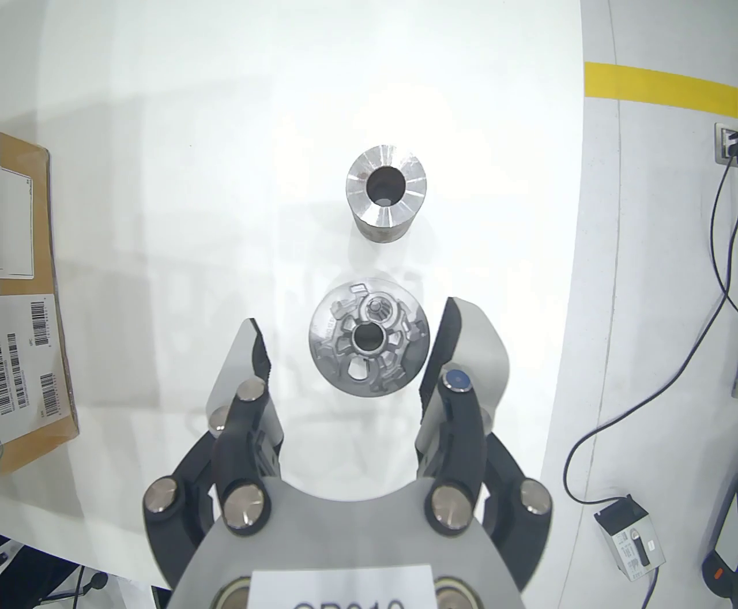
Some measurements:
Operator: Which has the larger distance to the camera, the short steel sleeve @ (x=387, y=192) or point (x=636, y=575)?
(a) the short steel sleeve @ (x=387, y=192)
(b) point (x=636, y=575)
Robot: b
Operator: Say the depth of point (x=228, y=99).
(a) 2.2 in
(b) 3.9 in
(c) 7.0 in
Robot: c
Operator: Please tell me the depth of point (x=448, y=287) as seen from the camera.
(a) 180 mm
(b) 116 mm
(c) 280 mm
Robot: a
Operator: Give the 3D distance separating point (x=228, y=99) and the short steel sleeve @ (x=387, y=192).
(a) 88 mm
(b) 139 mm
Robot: b
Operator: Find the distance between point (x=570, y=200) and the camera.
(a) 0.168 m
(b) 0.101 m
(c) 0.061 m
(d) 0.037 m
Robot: a
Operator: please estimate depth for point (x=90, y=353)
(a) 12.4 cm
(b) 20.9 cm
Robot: b
